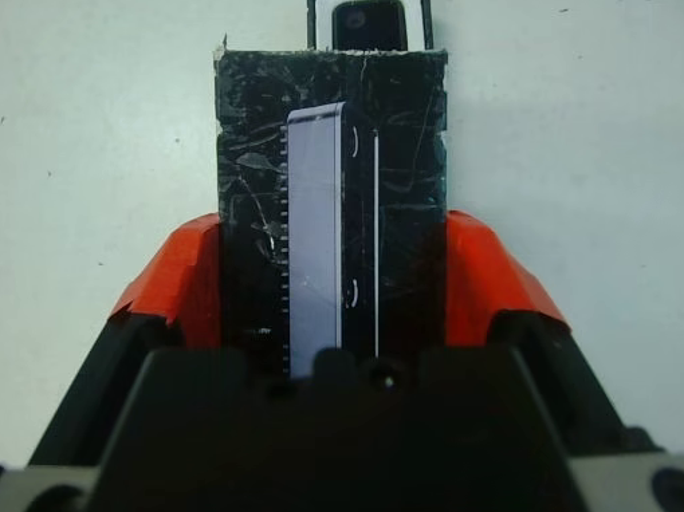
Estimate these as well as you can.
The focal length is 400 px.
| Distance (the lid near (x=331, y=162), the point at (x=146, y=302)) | 5.6 cm |
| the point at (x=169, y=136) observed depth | 20.7 cm |
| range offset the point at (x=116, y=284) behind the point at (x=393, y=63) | 9.4 cm |
